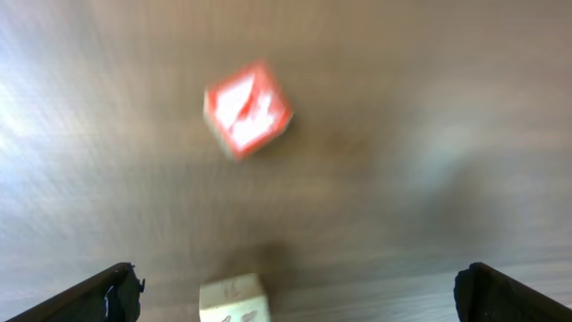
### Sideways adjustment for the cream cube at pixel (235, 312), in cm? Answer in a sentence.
The off-center distance of the cream cube at pixel (235, 312) from the gripper centerline is 3.1cm to the left.

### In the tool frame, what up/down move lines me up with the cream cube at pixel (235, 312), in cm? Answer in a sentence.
The gripper's vertical error to the cream cube at pixel (235, 312), expressed in its own frame, is 6.1cm down.

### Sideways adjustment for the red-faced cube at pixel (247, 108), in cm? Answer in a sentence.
The off-center distance of the red-faced cube at pixel (247, 108) from the gripper centerline is 2.5cm to the left.

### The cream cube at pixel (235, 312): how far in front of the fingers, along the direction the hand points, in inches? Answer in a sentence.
Depth-wise, along the approach, the cream cube at pixel (235, 312) lies in front of the fingers by 1.6in.

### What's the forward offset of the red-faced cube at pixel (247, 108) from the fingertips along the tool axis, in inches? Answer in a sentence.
Looking down the gripper's axis, the fingertips are behind the red-faced cube at pixel (247, 108) by 3.1in.

